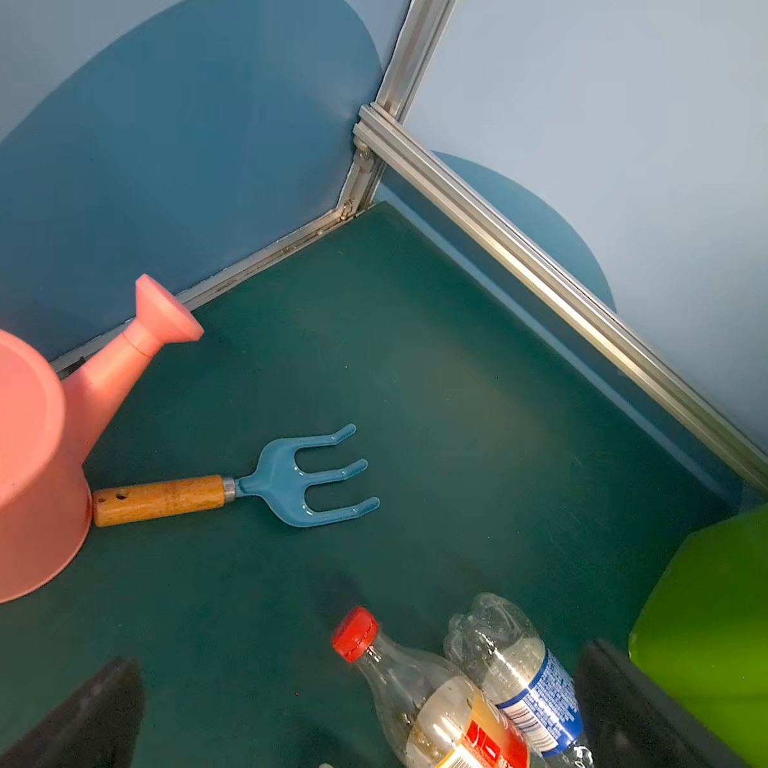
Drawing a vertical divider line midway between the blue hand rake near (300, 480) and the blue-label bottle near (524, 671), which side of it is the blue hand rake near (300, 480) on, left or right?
Left.
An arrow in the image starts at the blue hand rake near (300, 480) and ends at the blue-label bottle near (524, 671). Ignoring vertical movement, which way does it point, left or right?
Right.
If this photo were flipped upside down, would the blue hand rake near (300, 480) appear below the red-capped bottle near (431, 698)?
Yes.
